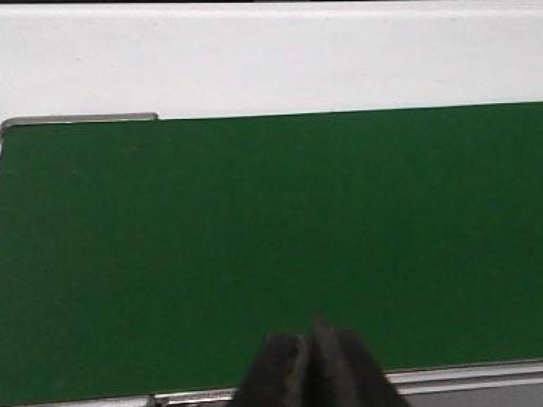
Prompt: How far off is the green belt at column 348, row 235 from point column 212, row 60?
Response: roughly 22.0 cm

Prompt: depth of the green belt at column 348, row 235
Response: roughly 32.8 cm

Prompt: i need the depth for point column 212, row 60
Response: roughly 49.8 cm

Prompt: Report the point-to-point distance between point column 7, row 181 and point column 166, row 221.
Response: roughly 8.0 cm

